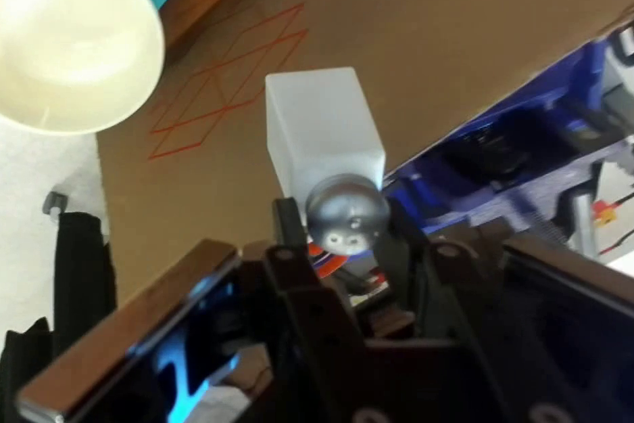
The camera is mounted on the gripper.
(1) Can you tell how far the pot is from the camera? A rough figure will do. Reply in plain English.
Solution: The camera sees the pot at a depth of 34cm.
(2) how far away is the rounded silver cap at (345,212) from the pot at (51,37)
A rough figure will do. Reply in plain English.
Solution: Going straight from the pot to the rounded silver cap covers 27cm.
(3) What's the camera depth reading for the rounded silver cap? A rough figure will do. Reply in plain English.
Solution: Looking through the camera, the rounded silver cap is about 15cm away.
